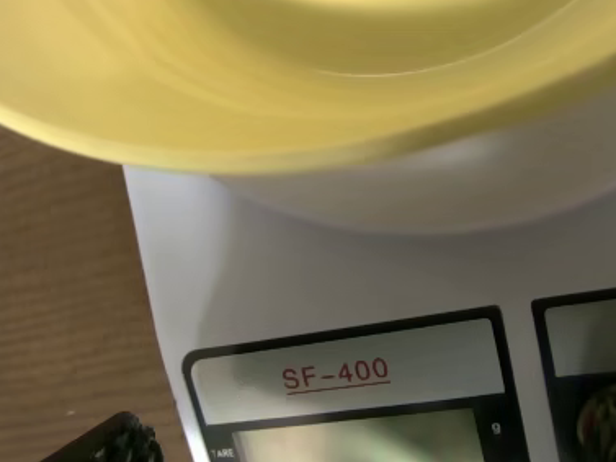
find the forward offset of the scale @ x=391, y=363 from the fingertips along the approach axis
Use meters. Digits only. 0.013
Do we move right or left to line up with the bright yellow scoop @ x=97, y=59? left
